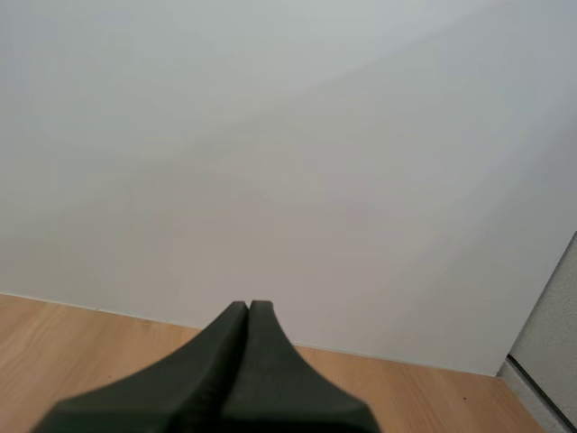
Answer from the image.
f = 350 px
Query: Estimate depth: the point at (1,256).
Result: Around 440 mm.
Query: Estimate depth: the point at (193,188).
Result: Around 416 mm.
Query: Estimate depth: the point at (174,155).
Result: Around 401 mm.
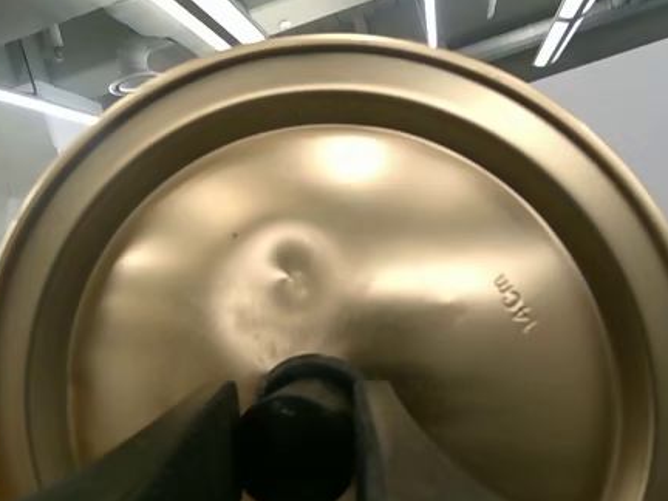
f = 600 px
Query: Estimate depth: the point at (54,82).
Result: Around 4078 mm.
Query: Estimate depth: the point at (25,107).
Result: Around 4056 mm.
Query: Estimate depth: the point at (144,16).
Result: Around 3393 mm.
